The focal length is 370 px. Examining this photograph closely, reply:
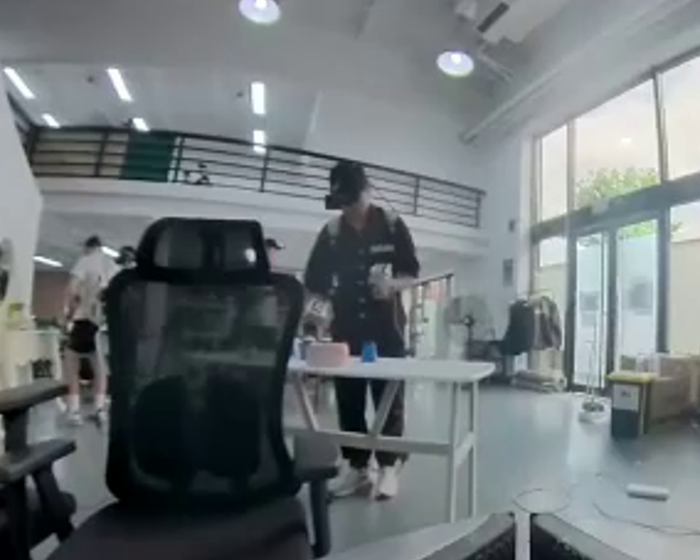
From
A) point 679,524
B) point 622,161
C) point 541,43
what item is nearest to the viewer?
point 679,524

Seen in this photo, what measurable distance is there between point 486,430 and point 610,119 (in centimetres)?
464.3

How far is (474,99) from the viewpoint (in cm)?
660.8

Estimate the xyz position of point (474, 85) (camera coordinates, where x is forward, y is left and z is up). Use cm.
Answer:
(638.0, -201.1, 368.0)

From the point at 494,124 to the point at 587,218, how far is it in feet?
9.014

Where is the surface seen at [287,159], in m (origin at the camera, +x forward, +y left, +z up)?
(6.384, 1.071, 1.933)

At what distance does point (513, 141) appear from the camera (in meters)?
6.067

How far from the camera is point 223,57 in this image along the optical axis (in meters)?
5.802

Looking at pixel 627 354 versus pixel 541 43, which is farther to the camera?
pixel 541 43

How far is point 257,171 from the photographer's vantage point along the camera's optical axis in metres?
6.300

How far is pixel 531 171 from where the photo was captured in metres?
5.771

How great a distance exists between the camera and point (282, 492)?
917 mm

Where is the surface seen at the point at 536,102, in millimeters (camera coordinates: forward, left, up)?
(5295, -2735, 3005)

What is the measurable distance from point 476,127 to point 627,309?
438.1cm

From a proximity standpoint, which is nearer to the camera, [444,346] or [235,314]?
[235,314]

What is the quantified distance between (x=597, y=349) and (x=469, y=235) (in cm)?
322.5

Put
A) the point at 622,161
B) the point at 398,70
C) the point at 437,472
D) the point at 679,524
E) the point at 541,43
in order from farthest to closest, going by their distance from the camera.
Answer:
the point at 398,70
the point at 541,43
the point at 622,161
the point at 437,472
the point at 679,524

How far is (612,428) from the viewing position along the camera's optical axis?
237.9 centimetres

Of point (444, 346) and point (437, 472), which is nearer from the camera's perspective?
point (437, 472)

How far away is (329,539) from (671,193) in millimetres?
4535

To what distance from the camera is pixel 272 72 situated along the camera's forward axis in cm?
593.9

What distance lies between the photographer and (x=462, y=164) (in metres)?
6.772

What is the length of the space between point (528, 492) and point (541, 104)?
5828mm
